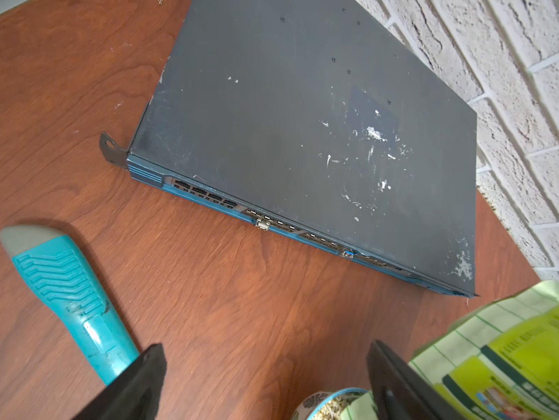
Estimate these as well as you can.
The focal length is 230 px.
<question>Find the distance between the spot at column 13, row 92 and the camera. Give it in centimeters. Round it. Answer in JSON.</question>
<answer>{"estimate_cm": 17}</answer>
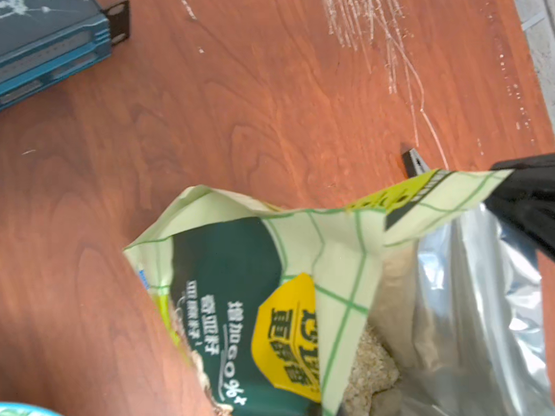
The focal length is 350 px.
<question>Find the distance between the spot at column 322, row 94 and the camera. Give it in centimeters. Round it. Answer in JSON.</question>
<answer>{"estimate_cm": 35}</answer>
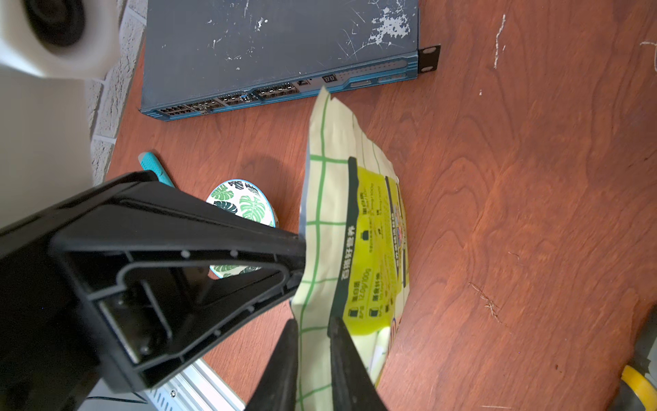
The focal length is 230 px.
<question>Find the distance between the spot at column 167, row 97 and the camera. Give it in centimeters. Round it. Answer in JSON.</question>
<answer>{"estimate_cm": 38}</answer>
